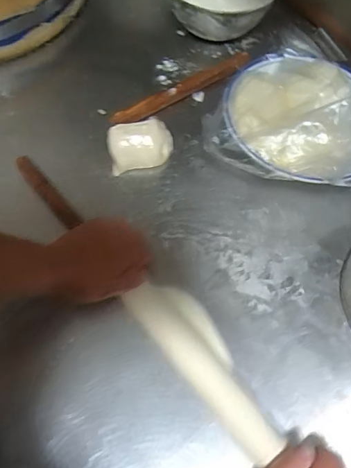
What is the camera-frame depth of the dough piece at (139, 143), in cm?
57.5
